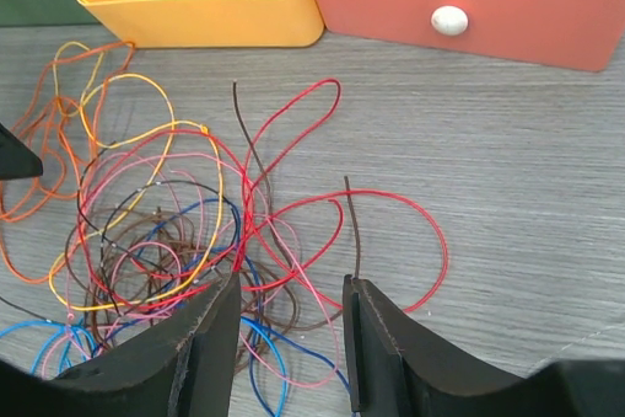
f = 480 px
In the pointing direction, the distance still to close between the jaws and the yellow bin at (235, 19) is 9.6 in.
Taken left-right from the claw, the yellow bin is located 1.7 in to the left.
